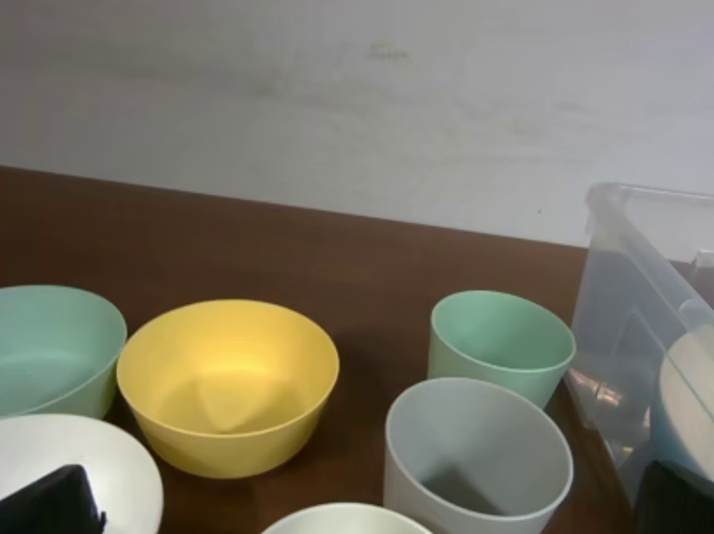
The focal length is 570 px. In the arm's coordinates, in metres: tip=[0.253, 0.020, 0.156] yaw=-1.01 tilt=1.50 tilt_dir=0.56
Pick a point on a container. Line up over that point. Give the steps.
Container: pixel (633, 310)
Going straight down, the gripper lands: below the image
Gap right in the image ~ 0.154 m
Gap up in the image ~ 0.201 m
Image right, in the arm's axes = (cos(yaw), sin(yaw)) = (cos(-1.01), sin(-1.01)) = (0.532, -0.847)
Image up, in the arm's axes = (-sin(yaw), cos(yaw)) = (0.847, 0.532)
Move = gap right * image right + gap up * image up = 0.154 * (0.532, -0.847) + 0.201 * (0.847, 0.532) = (0.252, -0.024) m
Target = tip + move = (0.253, 0.020) + (0.252, -0.024) = (0.505, -0.004) m
Distance to move = sqrt(0.252**2 + (-0.024)**2) = 0.253 m
Lined up already (within 0.02 m)? 0.253 >= 0.02, so no
